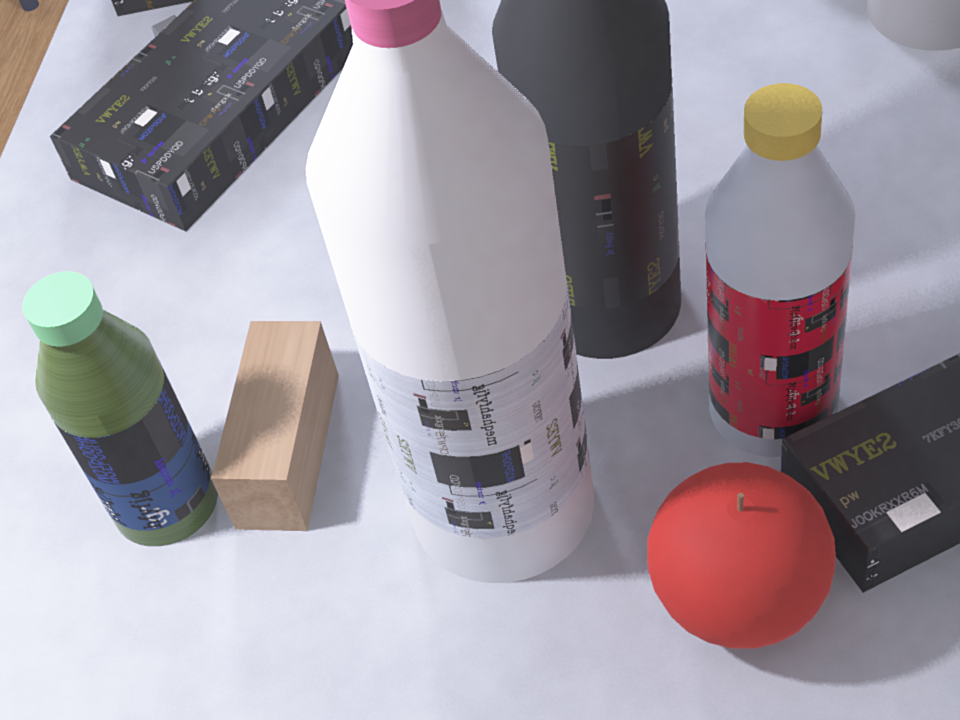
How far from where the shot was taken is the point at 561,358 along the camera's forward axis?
618 millimetres

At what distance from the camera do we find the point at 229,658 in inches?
27.76

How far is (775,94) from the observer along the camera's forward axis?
605 millimetres

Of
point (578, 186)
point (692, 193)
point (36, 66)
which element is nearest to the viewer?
point (578, 186)

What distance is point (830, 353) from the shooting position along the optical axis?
684mm

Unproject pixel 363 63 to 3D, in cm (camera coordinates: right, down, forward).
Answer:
(-3.8, -9.8, 50.9)

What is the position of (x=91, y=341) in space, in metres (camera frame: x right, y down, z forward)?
(-0.163, -0.008, 0.650)

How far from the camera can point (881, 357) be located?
0.76 meters

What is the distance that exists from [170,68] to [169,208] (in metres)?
0.10

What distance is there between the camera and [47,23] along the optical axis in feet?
7.99

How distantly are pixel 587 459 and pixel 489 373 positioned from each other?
0.403 feet

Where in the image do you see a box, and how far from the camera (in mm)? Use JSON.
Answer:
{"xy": [203, 102], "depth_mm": 886}

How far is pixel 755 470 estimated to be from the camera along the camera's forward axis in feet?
2.14

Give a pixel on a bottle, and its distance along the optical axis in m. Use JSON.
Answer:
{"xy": [456, 291], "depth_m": 0.549}

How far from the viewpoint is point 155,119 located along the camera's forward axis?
2.896 feet

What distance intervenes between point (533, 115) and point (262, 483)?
0.25 meters

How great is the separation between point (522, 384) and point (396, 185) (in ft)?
0.38

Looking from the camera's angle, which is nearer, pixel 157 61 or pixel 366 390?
pixel 366 390
